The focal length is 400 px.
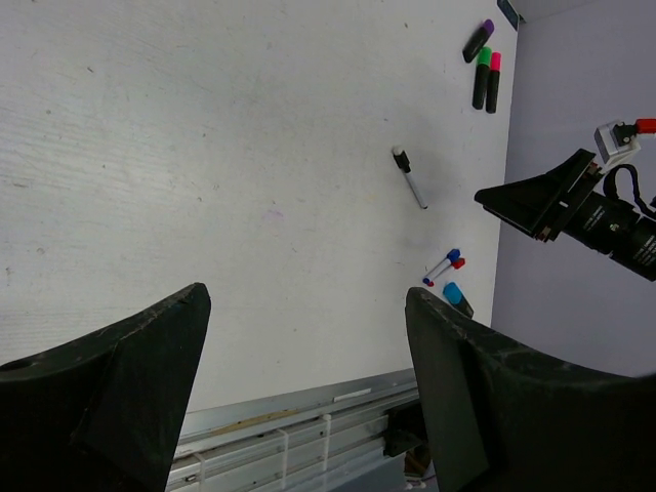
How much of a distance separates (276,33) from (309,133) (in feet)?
0.33

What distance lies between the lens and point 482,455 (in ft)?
0.26

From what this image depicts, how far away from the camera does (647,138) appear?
69.3cm

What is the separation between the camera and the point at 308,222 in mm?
440

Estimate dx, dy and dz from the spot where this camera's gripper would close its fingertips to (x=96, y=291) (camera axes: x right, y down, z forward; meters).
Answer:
(-0.160, 0.014, 0.146)

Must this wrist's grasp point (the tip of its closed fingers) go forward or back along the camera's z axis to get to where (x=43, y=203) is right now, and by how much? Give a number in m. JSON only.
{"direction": "forward", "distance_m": 0.119}

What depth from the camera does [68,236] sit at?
11.00 inches

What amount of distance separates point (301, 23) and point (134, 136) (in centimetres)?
22.2

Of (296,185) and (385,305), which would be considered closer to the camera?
(296,185)

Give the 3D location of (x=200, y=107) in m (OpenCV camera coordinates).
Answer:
(-0.103, -0.122, 0.343)

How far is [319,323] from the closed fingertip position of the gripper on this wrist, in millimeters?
321

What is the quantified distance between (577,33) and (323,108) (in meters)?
0.67

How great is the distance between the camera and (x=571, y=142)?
775 millimetres

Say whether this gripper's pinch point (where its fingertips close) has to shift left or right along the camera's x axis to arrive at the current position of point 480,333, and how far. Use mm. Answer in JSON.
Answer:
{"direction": "right", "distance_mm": 44}

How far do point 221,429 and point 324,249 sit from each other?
0.701 ft

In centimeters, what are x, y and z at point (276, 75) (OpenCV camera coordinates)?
(-4.4, -17.3, 39.7)

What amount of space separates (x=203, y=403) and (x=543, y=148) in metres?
0.79

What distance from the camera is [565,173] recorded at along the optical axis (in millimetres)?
428

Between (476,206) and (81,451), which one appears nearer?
(81,451)

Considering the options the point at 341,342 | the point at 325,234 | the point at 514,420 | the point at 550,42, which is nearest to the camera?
the point at 514,420

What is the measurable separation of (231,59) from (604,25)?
77.6cm

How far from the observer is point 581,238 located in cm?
43.5

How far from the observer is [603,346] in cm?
71.8

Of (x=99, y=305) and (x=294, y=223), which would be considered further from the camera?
(x=294, y=223)

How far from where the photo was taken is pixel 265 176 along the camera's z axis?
39.7cm

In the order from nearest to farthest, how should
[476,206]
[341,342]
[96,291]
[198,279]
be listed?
[96,291]
[198,279]
[341,342]
[476,206]

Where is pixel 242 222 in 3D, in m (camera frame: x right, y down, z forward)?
(-0.074, -0.026, 0.381)
